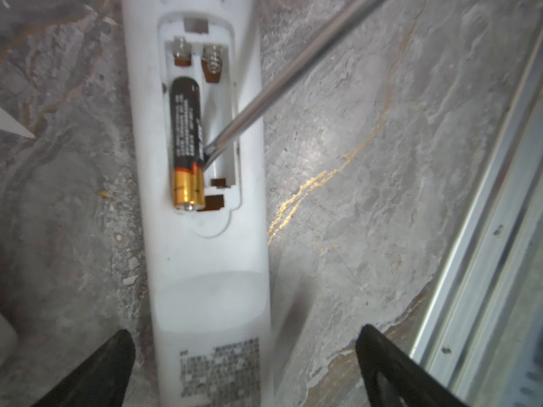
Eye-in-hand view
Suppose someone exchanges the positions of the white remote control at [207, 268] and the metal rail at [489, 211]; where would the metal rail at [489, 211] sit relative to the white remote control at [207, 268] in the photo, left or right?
Left.
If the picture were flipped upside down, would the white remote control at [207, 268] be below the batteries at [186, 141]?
No.
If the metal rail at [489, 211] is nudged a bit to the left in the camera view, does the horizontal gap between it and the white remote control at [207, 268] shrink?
Yes.
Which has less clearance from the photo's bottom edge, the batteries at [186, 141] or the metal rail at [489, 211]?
The metal rail.
